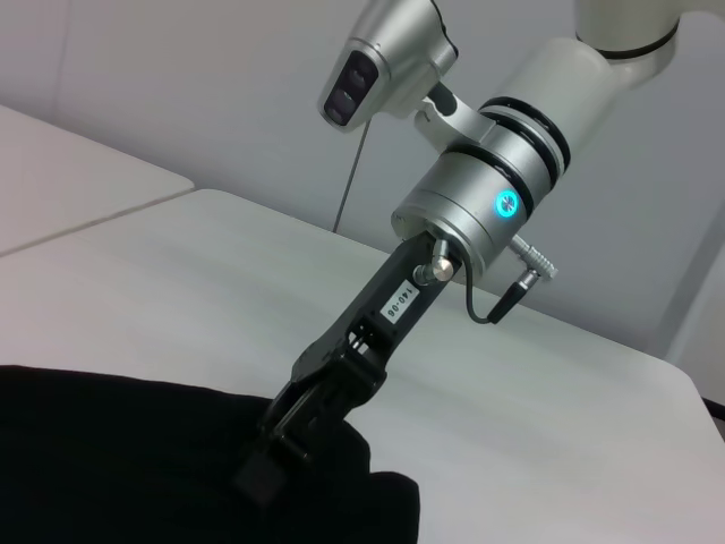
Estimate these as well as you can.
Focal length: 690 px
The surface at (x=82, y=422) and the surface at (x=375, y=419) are 186 millimeters apart.
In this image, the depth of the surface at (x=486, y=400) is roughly 533 millimeters.
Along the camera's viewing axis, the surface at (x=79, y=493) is 308 millimeters out.
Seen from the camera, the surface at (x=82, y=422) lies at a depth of 353 millimeters.
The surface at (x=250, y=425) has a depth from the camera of 387 millimeters.
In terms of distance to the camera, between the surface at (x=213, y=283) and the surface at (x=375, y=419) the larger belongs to the surface at (x=213, y=283).
